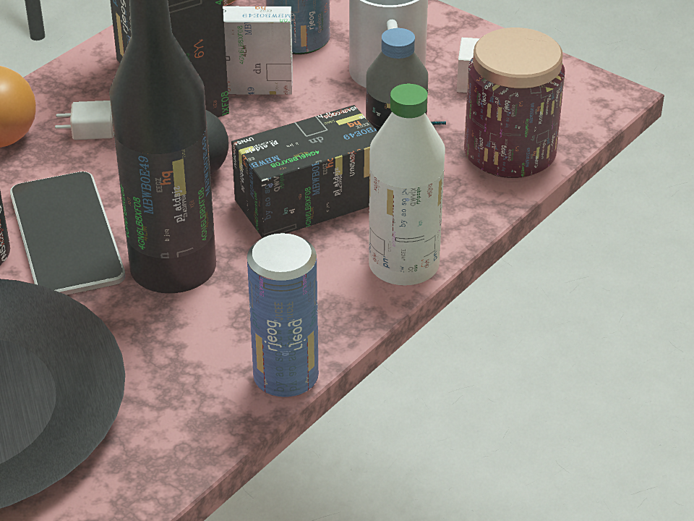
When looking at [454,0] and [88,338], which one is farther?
[454,0]

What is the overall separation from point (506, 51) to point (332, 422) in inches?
36.71

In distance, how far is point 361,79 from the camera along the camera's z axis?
1.63 meters

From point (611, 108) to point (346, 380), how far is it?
452 mm

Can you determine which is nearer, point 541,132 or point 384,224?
point 384,224

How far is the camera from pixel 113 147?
1554mm

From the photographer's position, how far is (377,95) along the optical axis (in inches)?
58.00

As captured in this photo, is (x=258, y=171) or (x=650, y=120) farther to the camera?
(x=650, y=120)

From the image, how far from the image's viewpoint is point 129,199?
4.405ft

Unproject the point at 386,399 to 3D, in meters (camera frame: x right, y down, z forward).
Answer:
(0.056, 0.199, 2.321)

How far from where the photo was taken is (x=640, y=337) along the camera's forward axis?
2.42 m

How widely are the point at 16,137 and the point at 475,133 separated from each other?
43.2 cm

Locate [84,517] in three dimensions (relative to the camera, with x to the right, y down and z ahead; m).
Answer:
(-0.195, 0.191, 1.207)

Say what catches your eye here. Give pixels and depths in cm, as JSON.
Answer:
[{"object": "bottle", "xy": [405, 192], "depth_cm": 133.7}, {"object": "charger", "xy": [89, 120], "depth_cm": 154.8}]

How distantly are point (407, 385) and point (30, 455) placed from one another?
3.763 ft

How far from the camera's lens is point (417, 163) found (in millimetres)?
1322

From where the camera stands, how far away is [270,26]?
5.143 ft

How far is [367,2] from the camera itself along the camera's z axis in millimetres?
1566
